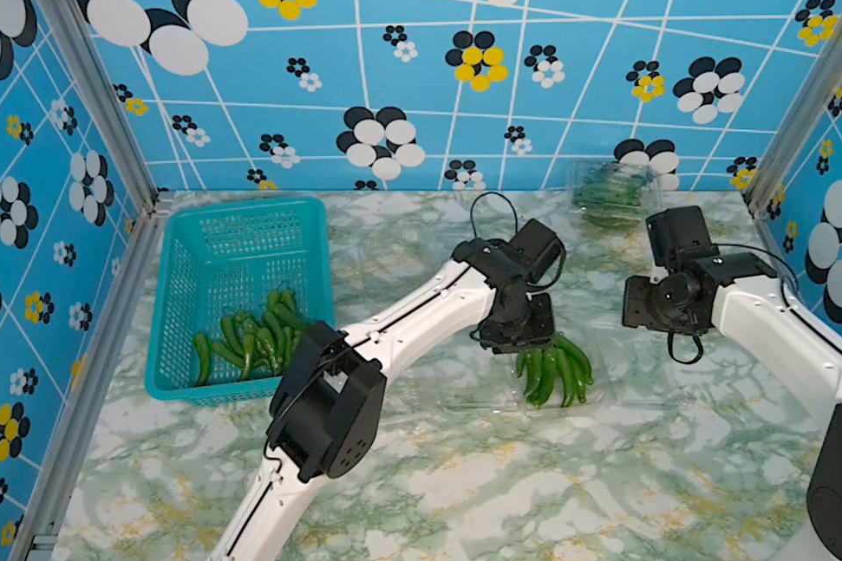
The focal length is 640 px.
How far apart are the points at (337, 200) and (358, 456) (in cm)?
67.5
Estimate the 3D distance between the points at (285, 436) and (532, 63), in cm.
73.3
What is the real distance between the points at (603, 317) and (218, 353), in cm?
62.7
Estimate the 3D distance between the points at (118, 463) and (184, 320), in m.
0.223
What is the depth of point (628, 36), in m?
1.012
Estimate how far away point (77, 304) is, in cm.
104.1
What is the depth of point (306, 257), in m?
1.131
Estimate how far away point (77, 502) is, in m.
0.873
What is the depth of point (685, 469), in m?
0.897
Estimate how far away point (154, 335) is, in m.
0.911
